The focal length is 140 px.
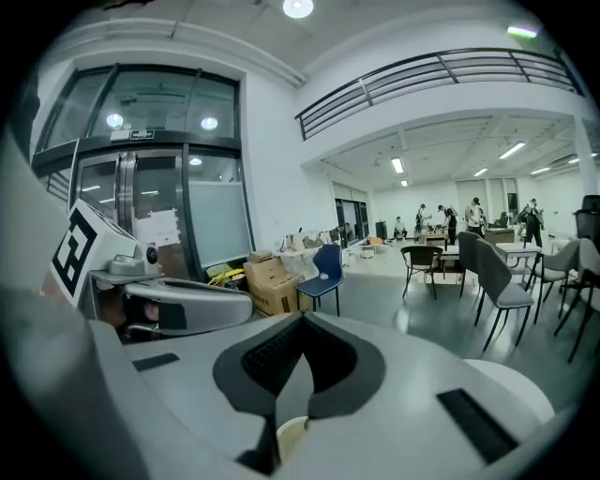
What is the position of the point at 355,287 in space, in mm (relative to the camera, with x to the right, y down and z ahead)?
(855, 814, 2229)

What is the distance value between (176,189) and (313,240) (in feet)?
6.987

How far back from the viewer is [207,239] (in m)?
1.912

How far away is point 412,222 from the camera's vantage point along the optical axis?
5371mm

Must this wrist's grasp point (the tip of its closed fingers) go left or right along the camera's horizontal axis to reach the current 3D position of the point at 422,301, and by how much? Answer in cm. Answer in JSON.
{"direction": "right", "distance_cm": 148.8}

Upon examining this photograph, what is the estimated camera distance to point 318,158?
2.744 metres

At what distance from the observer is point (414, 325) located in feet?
3.518

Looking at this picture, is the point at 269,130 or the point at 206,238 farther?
the point at 269,130

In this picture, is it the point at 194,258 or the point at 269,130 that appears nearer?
the point at 194,258

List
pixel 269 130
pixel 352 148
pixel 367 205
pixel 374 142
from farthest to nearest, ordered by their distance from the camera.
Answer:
pixel 367 205
pixel 352 148
pixel 374 142
pixel 269 130

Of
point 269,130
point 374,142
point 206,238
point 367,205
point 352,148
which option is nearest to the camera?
point 206,238

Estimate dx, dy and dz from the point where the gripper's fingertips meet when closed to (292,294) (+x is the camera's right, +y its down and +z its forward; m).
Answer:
(-0.130, 0.609, 1.494)

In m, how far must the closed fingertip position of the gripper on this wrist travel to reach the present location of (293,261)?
1.887

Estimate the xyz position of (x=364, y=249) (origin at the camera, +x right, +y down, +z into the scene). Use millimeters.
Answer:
(2193, 412, 4988)

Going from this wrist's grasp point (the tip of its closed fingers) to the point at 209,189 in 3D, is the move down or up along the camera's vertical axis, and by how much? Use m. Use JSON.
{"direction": "up", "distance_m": 0.820}

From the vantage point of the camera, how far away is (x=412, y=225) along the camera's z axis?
17.775 feet

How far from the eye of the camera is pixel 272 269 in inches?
75.64

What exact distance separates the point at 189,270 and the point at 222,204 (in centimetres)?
113.0

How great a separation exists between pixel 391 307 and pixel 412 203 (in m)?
5.715

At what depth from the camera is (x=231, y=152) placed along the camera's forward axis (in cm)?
210.7

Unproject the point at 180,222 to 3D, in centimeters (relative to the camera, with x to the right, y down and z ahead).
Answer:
(-172.0, -22.2, 159.0)

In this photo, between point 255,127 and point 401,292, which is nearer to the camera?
point 401,292

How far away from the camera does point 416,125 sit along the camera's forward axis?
148.3 cm

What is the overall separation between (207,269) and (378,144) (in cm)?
410.3

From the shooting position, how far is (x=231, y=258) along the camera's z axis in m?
2.186

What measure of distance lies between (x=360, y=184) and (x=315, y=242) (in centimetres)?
462.9

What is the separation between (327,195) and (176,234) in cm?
339.3
